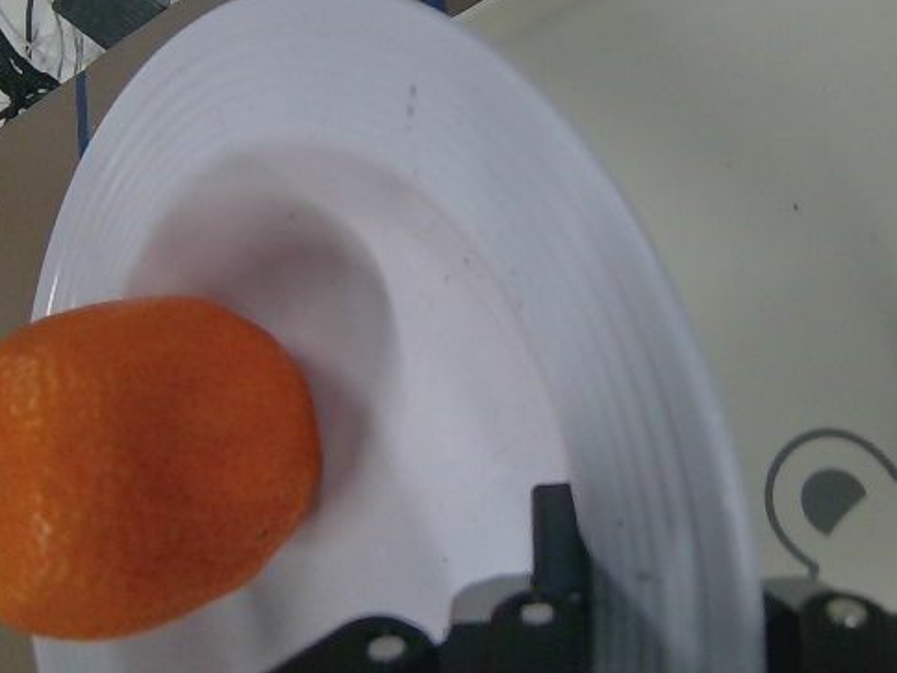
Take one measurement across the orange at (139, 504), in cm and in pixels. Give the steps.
Real span: about 7.1 cm
Opposite edges: (92, 307), (167, 622)
Span in pixels = sqrt((167 - 92)^2 + (622 - 307)^2) = 324 px
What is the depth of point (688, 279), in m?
0.242
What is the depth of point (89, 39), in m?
0.564
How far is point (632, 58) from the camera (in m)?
0.264
